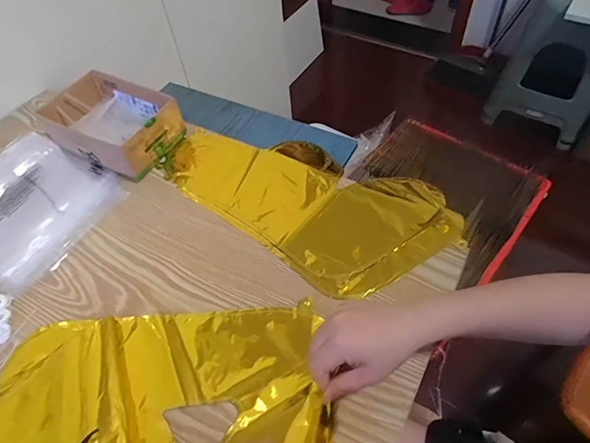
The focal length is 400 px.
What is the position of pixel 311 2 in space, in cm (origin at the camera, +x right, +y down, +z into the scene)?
(8.3, -111.0, 204.2)

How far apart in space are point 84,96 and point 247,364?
0.530 m

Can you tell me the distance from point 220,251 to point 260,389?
18.5 cm

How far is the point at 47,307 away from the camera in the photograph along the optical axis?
1.614 feet

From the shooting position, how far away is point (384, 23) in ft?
8.396

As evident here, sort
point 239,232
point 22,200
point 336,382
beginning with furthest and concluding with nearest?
point 22,200
point 239,232
point 336,382

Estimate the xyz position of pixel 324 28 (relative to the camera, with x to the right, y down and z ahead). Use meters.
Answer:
(0.170, -1.096, 2.288)

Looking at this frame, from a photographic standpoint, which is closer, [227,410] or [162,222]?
[227,410]

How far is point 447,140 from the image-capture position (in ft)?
3.306

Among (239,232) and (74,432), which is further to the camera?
(239,232)

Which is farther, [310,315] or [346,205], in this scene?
[346,205]

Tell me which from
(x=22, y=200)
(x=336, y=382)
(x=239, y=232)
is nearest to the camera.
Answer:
(x=336, y=382)

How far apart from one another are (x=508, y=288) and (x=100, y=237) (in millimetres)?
501

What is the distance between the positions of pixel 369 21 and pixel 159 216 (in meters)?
2.466

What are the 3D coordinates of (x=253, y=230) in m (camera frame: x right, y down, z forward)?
(-0.055, 0.013, 0.539)

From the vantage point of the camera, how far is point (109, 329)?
458mm

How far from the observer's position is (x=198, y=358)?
0.439 m

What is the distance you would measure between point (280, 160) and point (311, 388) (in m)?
0.335

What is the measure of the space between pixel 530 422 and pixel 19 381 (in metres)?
1.024

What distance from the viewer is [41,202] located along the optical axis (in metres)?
0.599

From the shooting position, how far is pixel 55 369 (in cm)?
43.3

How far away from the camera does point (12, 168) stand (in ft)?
2.094

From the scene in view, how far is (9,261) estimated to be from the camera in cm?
53.6
